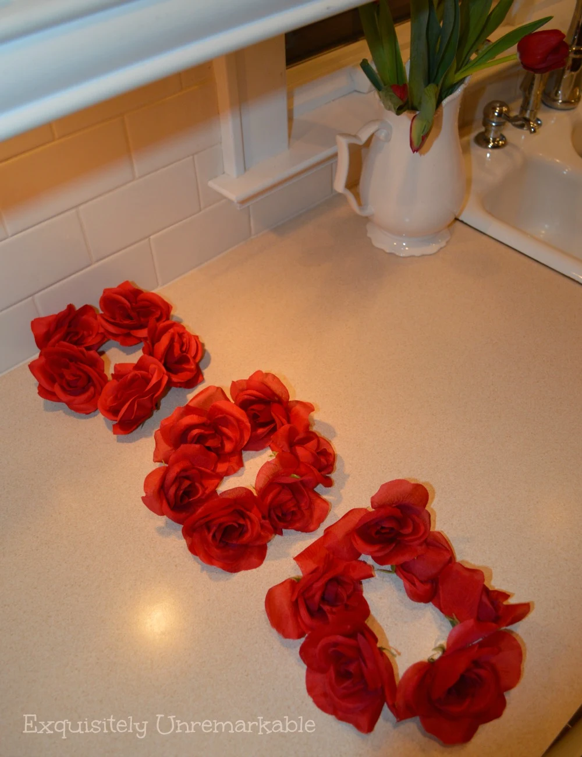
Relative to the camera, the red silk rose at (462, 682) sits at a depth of 83 cm.
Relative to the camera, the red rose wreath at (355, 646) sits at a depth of 84 cm.
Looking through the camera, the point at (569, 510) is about 95 cm away.
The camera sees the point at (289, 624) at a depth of 87 cm.
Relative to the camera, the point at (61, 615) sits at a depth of 90 cm.
